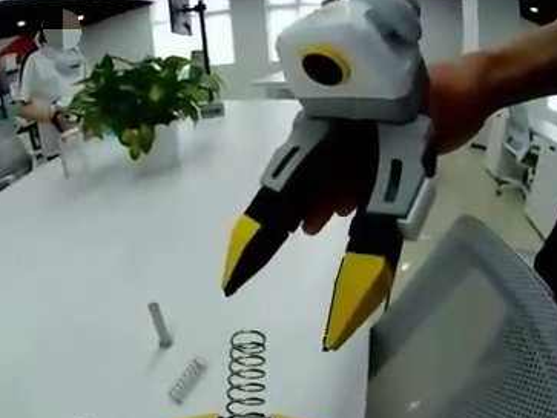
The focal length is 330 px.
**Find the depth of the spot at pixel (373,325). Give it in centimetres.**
About 34.5 cm.

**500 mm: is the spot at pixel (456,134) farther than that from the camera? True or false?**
False.

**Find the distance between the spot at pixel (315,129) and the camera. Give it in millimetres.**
Somewhere near 203 mm.

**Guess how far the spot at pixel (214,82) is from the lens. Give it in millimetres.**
The spot at pixel (214,82) sits about 800 mm away.

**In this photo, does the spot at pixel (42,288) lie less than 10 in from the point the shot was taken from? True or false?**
False.

